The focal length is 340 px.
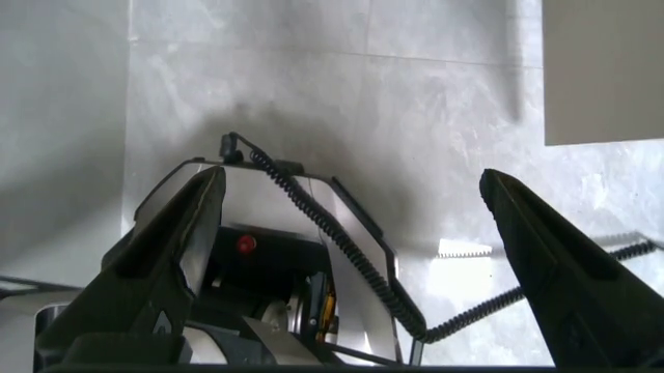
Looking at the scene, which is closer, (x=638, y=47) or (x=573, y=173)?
(x=638, y=47)

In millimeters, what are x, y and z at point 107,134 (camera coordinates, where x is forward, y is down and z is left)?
(777, -116, 513)

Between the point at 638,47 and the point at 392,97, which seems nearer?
the point at 638,47

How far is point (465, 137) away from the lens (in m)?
0.698

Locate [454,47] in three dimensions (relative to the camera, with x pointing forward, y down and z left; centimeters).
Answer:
(69.0, -28.0, -25.2)

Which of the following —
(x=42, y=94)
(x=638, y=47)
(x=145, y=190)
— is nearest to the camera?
(x=638, y=47)

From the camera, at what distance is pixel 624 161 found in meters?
0.649

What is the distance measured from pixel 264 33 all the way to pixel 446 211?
559mm

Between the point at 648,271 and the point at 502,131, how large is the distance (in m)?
0.389

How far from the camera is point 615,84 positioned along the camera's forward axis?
0.372m

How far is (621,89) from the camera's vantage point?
363mm

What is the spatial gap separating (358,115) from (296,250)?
0.347 m

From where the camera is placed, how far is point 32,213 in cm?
64.5

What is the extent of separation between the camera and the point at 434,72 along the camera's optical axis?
69.9cm

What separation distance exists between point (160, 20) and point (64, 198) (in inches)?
17.81

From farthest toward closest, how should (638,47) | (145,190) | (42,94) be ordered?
(145,190), (42,94), (638,47)

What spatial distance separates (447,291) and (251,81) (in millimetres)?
637

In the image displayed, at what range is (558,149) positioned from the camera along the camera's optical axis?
669 mm

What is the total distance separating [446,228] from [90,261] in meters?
0.811

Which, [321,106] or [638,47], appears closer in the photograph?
[638,47]

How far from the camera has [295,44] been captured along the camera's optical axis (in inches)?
29.41

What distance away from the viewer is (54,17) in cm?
62.9

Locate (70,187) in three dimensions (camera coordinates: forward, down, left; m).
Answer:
(0.710, 0.005, 0.549)
